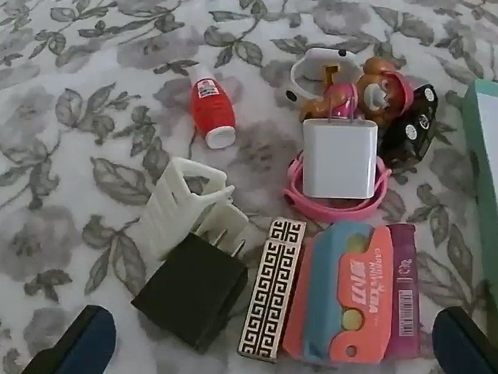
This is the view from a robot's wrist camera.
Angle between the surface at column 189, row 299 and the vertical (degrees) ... 87 degrees
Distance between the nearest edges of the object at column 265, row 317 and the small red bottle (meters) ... 0.066 m
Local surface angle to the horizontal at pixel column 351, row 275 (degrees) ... 3 degrees
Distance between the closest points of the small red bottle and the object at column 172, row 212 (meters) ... 0.038 m
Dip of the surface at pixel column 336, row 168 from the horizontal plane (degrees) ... 46 degrees
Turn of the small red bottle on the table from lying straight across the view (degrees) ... 71 degrees
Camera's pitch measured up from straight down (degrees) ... 30 degrees
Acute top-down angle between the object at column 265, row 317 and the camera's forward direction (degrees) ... 19 degrees
